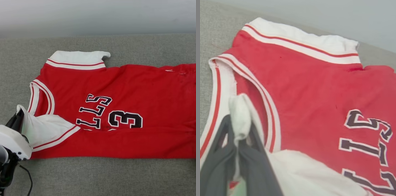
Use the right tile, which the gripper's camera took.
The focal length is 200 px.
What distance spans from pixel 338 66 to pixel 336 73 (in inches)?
0.58

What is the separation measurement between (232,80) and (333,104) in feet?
0.369

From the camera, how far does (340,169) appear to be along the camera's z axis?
0.193 m

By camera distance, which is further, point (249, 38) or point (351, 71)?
point (351, 71)

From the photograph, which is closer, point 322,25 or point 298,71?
point 298,71

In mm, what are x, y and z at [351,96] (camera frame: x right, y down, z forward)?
(60, -2, 260)

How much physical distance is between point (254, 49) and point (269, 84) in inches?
2.10

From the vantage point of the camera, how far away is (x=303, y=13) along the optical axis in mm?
529

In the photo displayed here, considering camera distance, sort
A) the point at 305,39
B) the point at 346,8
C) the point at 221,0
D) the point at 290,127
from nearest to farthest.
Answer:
1. the point at 290,127
2. the point at 305,39
3. the point at 221,0
4. the point at 346,8

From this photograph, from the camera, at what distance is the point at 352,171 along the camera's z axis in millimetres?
198

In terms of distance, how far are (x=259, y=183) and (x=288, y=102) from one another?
0.148m

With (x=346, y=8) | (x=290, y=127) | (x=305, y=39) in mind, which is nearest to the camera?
(x=290, y=127)

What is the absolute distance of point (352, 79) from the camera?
279mm

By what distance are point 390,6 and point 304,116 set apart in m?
0.487

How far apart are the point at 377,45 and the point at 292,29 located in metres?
0.448

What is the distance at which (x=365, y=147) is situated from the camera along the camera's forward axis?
0.222 m

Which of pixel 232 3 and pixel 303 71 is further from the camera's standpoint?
pixel 232 3

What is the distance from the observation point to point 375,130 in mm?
243

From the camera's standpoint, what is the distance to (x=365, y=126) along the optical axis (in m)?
0.239

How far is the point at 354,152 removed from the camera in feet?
0.698

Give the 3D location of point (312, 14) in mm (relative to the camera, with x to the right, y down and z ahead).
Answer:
(34, -210, 538)

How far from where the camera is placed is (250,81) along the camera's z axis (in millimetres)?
205

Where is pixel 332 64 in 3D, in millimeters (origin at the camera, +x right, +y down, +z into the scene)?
(42, -43, 282)
